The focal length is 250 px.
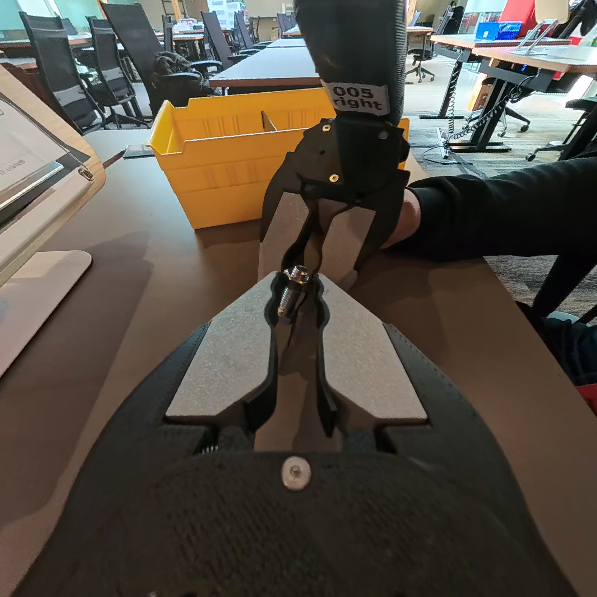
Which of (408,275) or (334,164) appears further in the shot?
(408,275)

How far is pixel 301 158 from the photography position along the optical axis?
0.573 ft

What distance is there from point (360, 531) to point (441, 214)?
10.40 inches

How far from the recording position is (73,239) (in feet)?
1.038

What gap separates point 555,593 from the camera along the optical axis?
0.129 ft

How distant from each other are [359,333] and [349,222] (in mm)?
94

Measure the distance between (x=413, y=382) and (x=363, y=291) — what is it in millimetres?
178

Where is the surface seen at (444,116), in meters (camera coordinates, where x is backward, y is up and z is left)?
(-3.237, 2.353, -1.883)

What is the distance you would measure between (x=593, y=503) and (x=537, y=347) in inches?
3.98

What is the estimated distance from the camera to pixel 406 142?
0.165 meters

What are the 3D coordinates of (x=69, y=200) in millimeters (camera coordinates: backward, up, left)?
(-200, 78, 183)

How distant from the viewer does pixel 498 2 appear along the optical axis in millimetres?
3877

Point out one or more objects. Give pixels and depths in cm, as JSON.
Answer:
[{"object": "tabletop", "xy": [155, 252], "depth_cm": 29.6}, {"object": "yellow bin", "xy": [226, 174], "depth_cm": 27.8}, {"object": "bolt", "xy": [288, 298], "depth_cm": 14.8}]

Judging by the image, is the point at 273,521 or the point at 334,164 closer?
the point at 273,521

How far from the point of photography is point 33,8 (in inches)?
163.70

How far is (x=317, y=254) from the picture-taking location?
0.280 meters

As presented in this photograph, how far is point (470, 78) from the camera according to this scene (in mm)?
4289

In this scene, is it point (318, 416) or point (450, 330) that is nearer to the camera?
point (318, 416)
